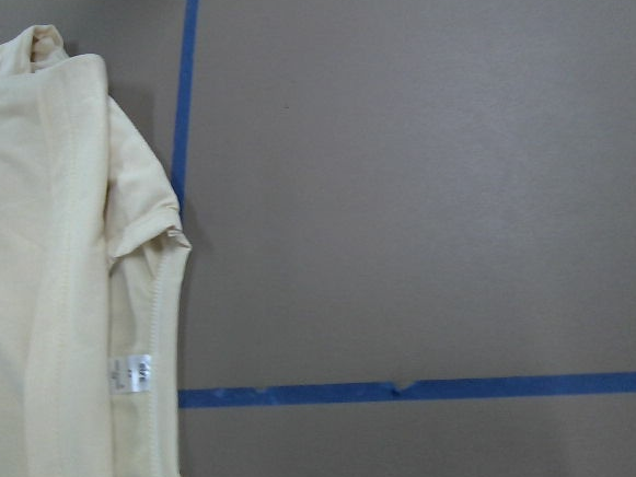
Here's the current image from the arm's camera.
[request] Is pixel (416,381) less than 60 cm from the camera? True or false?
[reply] true
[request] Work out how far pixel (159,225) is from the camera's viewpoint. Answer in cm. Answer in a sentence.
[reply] Pixel (159,225) has a depth from the camera of 31.3 cm.
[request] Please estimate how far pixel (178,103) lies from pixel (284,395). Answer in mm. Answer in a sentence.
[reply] distance from pixel (178,103) to pixel (284,395) is roughly 214 mm
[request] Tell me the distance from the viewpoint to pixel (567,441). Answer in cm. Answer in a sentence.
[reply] Along the camera's viewing axis, pixel (567,441) is 24.3 cm out.
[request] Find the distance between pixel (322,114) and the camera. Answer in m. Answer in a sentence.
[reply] The estimated depth of pixel (322,114) from the camera is 0.334 m.
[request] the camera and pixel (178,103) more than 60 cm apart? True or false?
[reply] false
